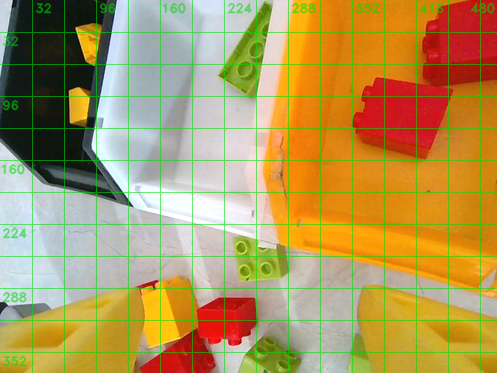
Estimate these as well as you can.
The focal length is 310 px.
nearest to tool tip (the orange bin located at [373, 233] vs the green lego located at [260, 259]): orange bin
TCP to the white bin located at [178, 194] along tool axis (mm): 116
